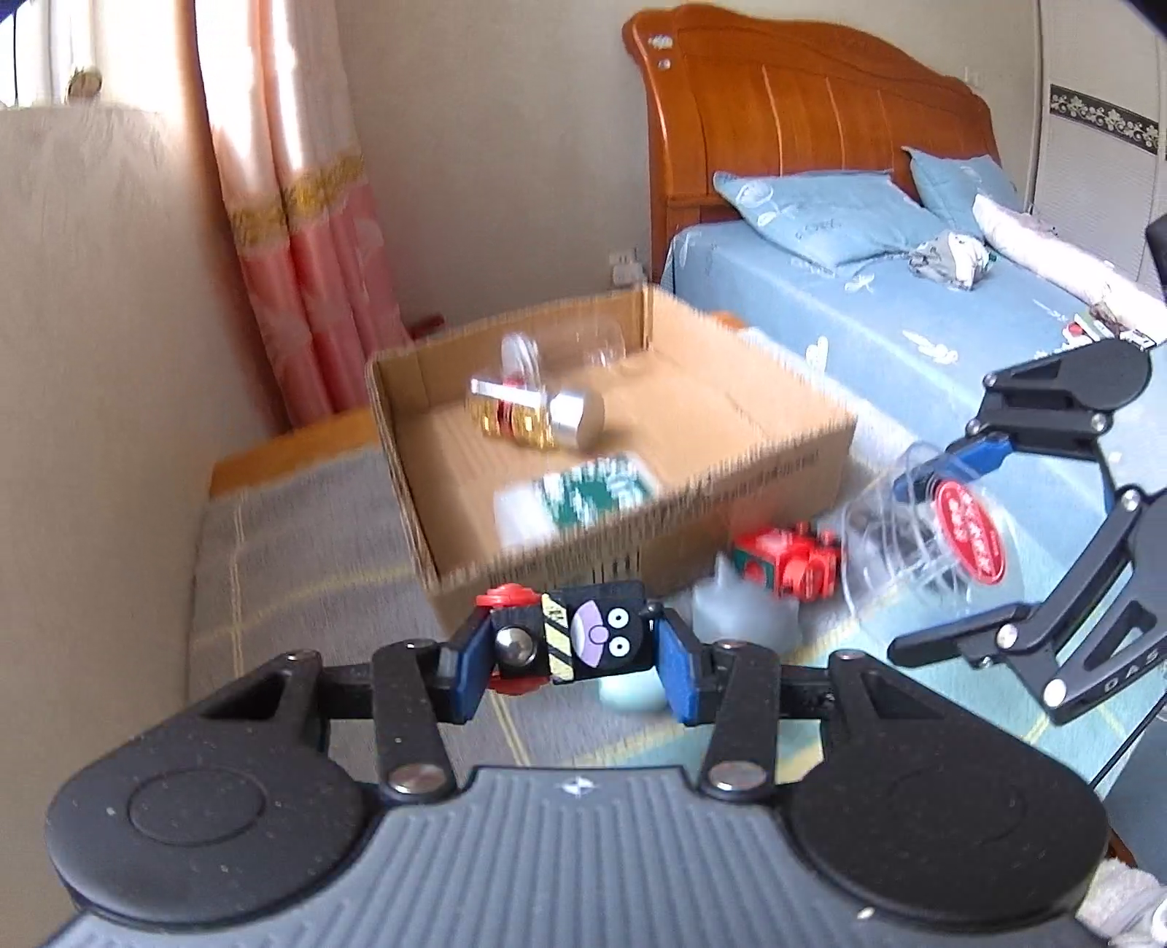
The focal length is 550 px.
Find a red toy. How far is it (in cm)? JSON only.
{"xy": [796, 561], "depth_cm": 26.2}
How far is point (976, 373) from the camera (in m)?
0.676
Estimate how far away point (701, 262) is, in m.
1.167
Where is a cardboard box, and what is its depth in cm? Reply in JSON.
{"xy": [767, 465], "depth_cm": 26.6}
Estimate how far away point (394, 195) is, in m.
1.114
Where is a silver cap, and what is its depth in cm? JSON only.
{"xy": [573, 413], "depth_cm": 34.4}
